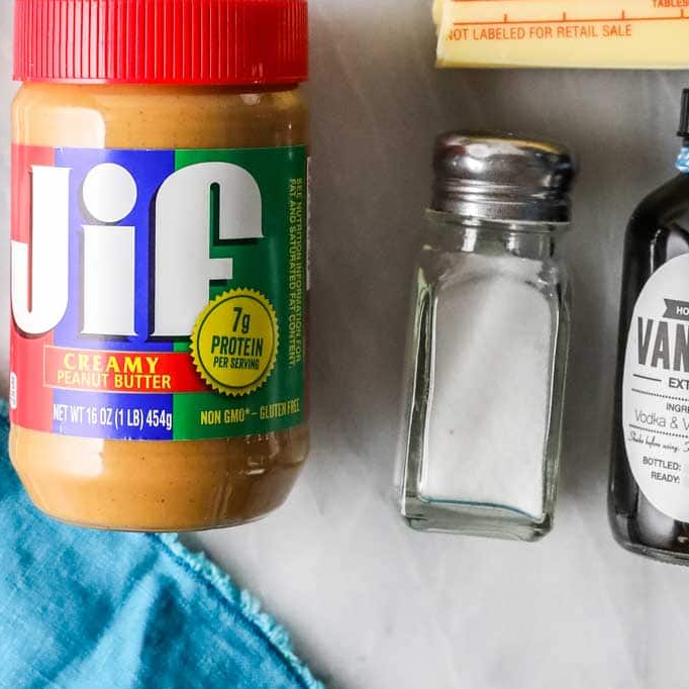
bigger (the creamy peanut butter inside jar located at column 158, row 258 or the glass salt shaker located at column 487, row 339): creamy peanut butter inside jar
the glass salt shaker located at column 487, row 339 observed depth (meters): 0.568
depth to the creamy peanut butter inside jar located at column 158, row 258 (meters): 0.532
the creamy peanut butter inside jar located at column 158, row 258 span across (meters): 0.068
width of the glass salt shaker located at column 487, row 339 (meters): 0.039
